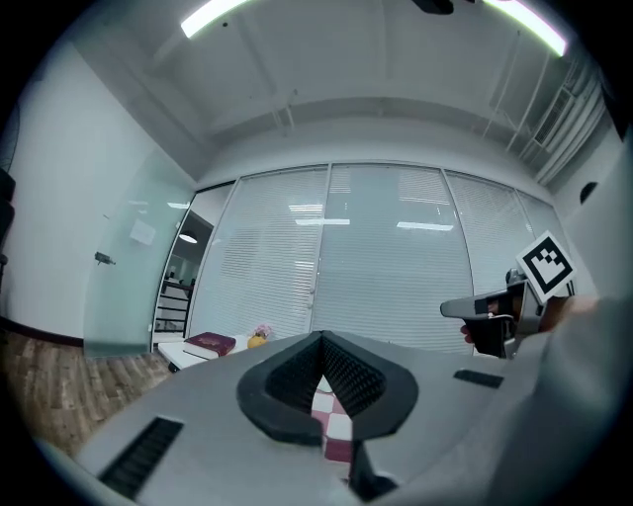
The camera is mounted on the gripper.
**In terms of distance from the camera, does point (x=191, y=249) exceed point (x=308, y=182)?
A: No
B: Yes**
B

**Is point (x=427, y=186) farther from the camera than point (x=346, y=131), or is it the other way around?
A: point (x=346, y=131)
B: point (x=427, y=186)**
A

**Estimate depth: point (x=303, y=193).
A: 247 cm
B: 64 cm
C: 485 cm
D: 126 cm**
D

**Who is nearer to the camera, point (x=330, y=144) or point (x=342, y=226)?
A: point (x=342, y=226)
B: point (x=330, y=144)**
A

**Can you estimate how far point (x=346, y=131) is from point (x=427, y=186)?
A: 114 cm
B: 63 cm
C: 206 cm**
A

